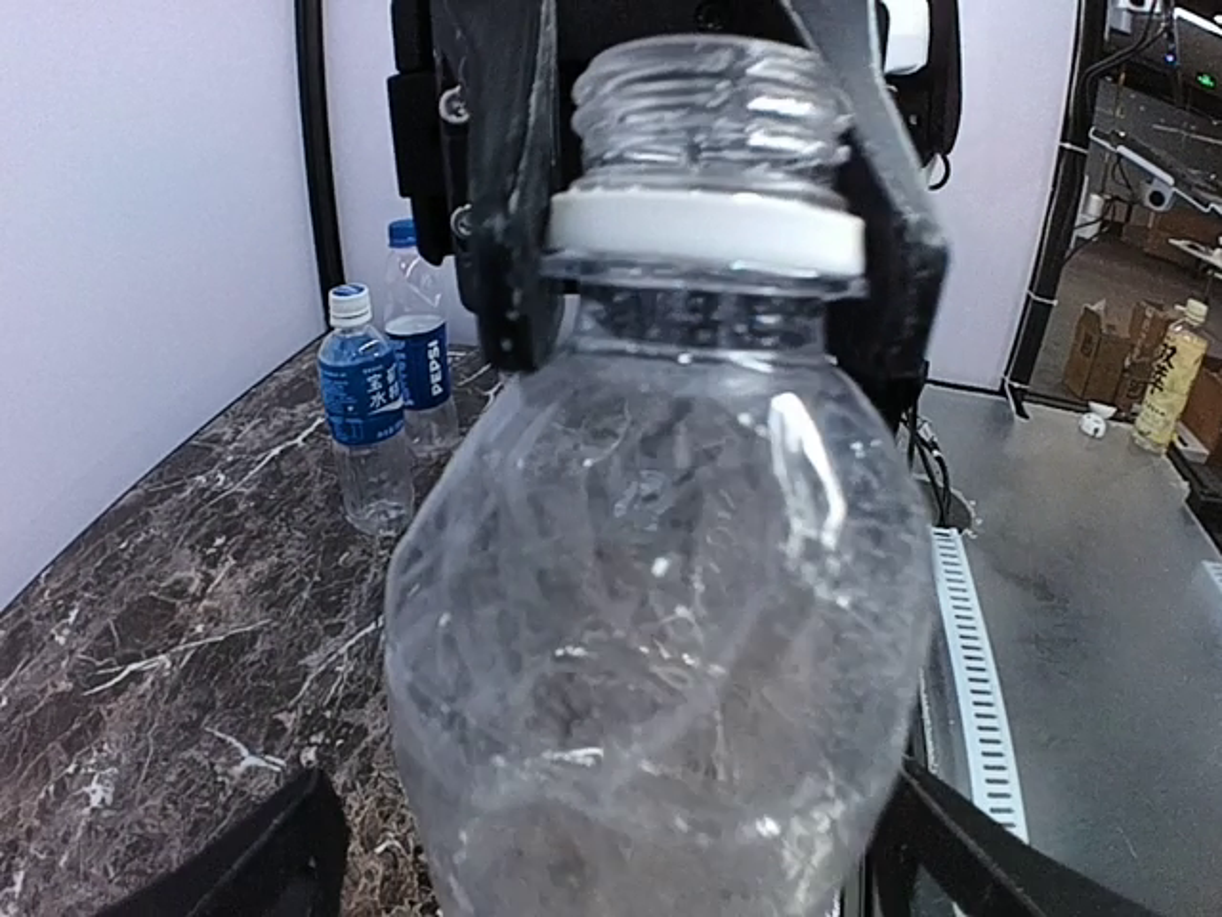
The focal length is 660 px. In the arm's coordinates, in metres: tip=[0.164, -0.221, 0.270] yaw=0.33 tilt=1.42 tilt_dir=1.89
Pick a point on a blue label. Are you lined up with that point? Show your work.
Blue label: pixel (363, 402)
Where the gripper would land, going straight down: (610, 808)
Error right in the picture: about -0.172 m
Error up in the picture: about 0.364 m
Picture right, in the arm's axes = (cos(yaw), sin(yaw)) = (cos(0.33), sin(0.33)) = (0.946, 0.324)
Picture up, in the arm's axes = (-sin(yaw), cos(yaw)) = (-0.324, 0.946)
Move = error right * picture right + error up * picture up = -0.172 * (0.946, 0.324) + 0.364 * (-0.324, 0.946) = (-0.281, 0.289) m
New position = tip + move = (0.164, -0.221) + (-0.281, 0.289) = (-0.117, 0.068) m
Length of the move = sqrt((-0.281)^2 + 0.289^2) = 0.403 m
Lined up (within 0.02 m)? 0.403 >= 0.02, so no
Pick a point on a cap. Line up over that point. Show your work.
Cap: pixel (350, 306)
Where the gripper would land, going straight down: (610, 808)
Error right in the picture: about -0.176 m
Error up in the picture: about 0.377 m
Picture right, in the arm's axes = (cos(yaw), sin(yaw)) = (cos(0.33), sin(0.33)) = (0.946, 0.324)
Picture up, in the arm's axes = (-sin(yaw), cos(yaw)) = (-0.324, 0.946)
Move = error right * picture right + error up * picture up = -0.176 * (0.946, 0.324) + 0.377 * (-0.324, 0.946) = (-0.289, 0.300) m
New position = tip + move = (0.164, -0.221) + (-0.289, 0.300) = (-0.125, 0.079) m
Length of the move = sqrt((-0.289)^2 + 0.300^2) = 0.417 m
Already lined up (within 0.02 m)? 0.417 >= 0.02, so no
